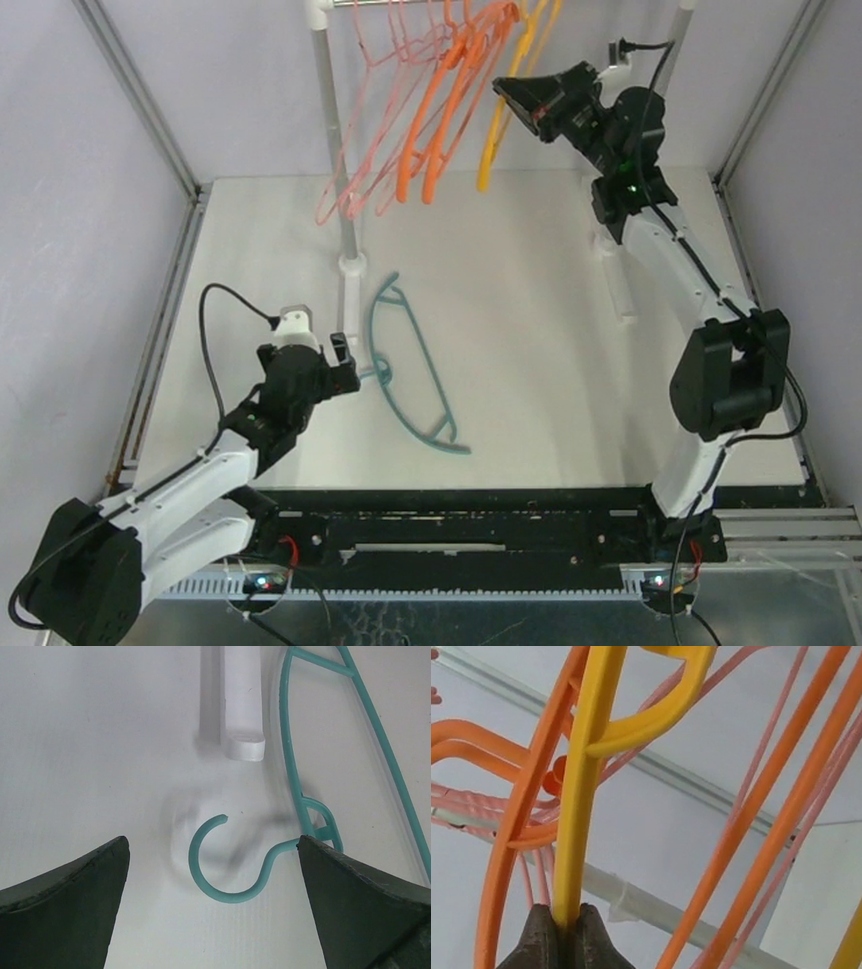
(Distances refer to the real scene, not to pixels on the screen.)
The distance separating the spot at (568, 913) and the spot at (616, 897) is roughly 27 cm.
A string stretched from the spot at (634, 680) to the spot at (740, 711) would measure 15 cm.
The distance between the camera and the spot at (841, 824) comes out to 79 cm.
